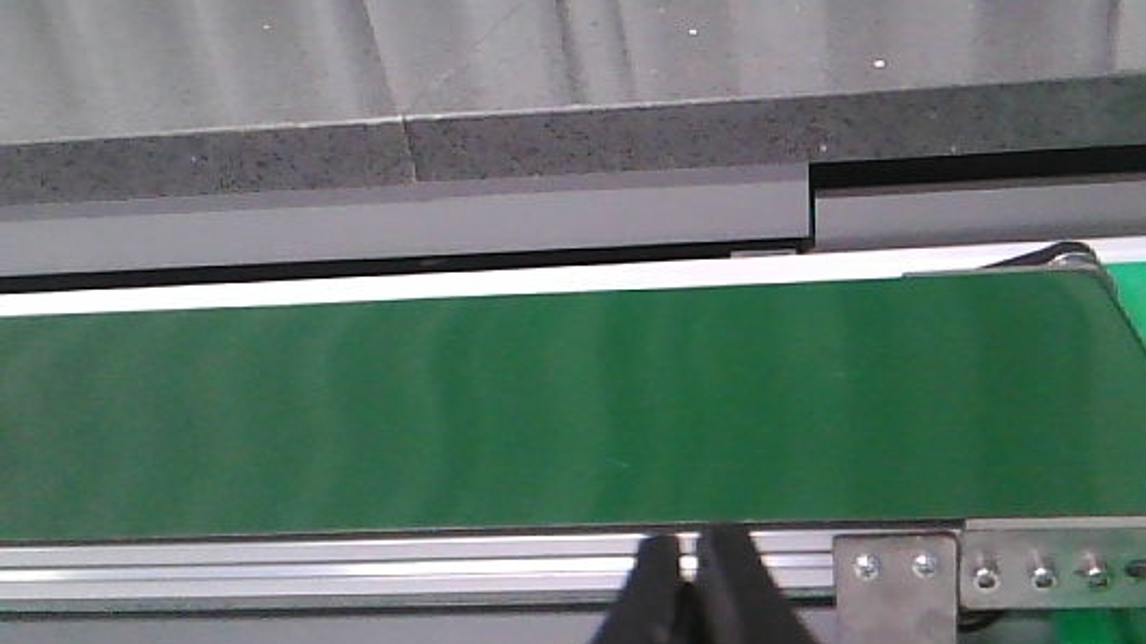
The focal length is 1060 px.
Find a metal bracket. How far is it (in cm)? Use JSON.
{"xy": [896, 578], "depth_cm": 29.3}
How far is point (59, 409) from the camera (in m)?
0.389
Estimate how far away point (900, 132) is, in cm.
57.2
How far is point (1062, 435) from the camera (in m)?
0.318
